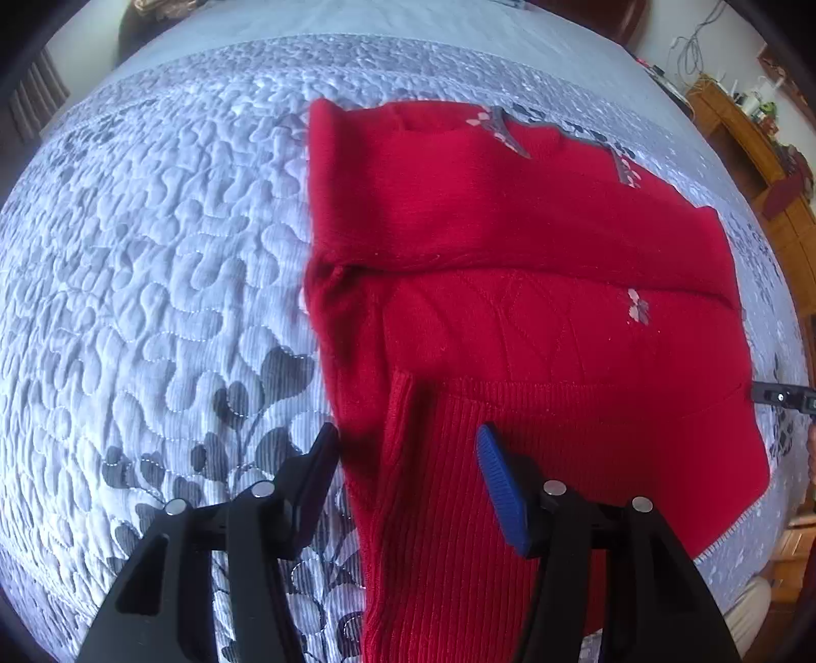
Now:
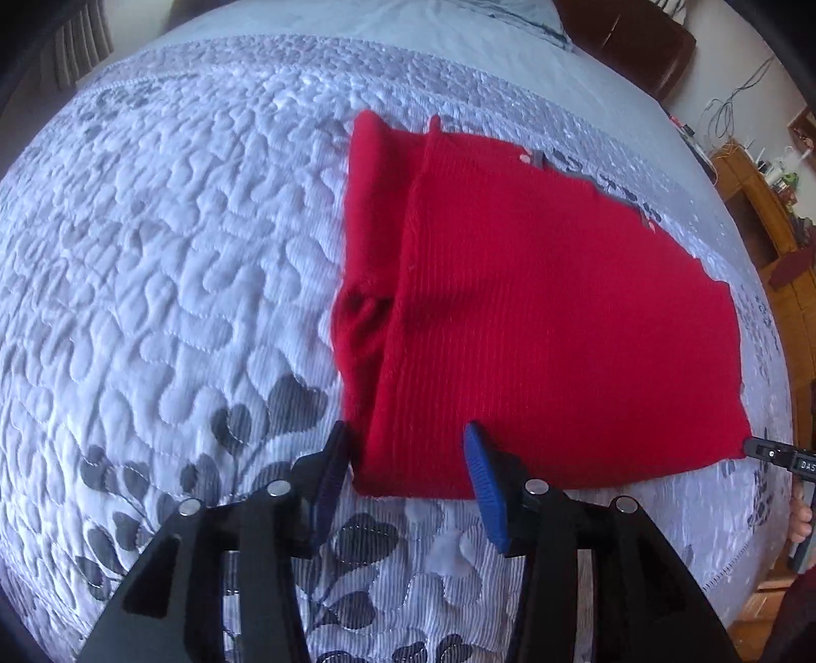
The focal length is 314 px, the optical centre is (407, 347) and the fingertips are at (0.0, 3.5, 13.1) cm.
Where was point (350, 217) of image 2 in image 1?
[313, 197]
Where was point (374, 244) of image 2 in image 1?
[338, 216]
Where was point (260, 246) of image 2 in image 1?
[237, 240]
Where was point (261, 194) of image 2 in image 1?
[232, 195]
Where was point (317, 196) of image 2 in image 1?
[284, 186]
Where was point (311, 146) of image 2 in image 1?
[272, 143]
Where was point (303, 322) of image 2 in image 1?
[284, 298]
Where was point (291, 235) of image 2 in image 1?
[265, 225]
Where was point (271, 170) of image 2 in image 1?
[238, 171]
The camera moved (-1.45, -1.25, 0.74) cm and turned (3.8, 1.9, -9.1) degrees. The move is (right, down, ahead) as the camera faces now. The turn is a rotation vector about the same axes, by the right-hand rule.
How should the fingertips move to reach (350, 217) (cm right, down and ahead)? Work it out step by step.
Match in image 1: (313, 197)
Lens distortion: too large to triangulate
Estimated depth ≈ 14.9 cm
Right of the camera ≈ -2.9 cm
Down from the camera ≈ -6.7 cm
Offset = (right, down, depth) − fingertips = (-2.9, -6.7, 14.9) − (0.0, 3.5, 13.1) = (-2.9, -10.2, 1.8) cm
Is that point where the fingertips would close? no
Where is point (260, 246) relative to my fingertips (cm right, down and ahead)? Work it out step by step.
Match in image 1: (237, 240)
Lens distortion: too large to triangulate
Estimated depth ≈ 14.5 cm
Right of the camera ≈ -7.7 cm
Down from the camera ≈ -5.3 cm
Offset = (right, down, depth) − fingertips = (-7.7, -5.3, 14.5) − (0.0, 3.5, 13.1) = (-7.7, -8.8, 1.4) cm
Is that point where the fingertips would close? no
